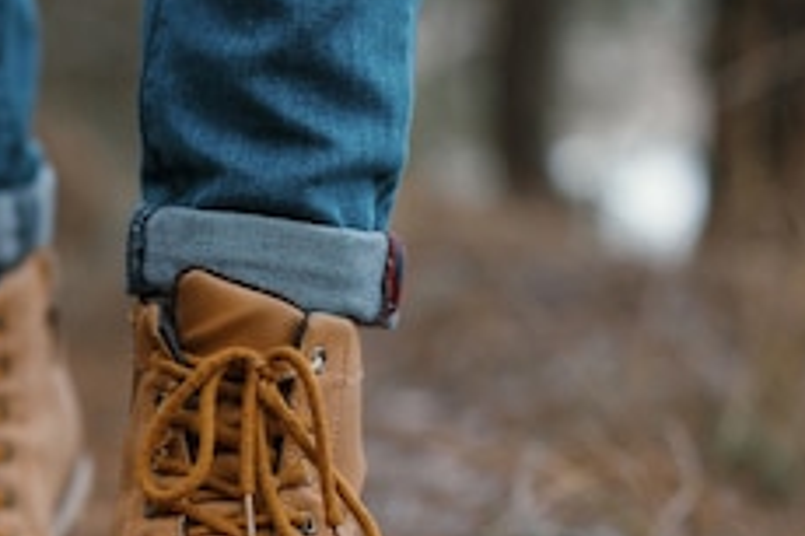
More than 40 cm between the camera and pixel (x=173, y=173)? yes
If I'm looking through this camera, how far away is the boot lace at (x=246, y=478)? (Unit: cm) Somewhere near 79.5 cm.
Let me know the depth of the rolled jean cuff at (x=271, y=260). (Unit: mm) Approximately 799 mm.
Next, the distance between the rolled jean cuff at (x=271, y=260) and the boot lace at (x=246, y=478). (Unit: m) Somewhere around 0.083 m.
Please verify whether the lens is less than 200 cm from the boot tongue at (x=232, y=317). yes
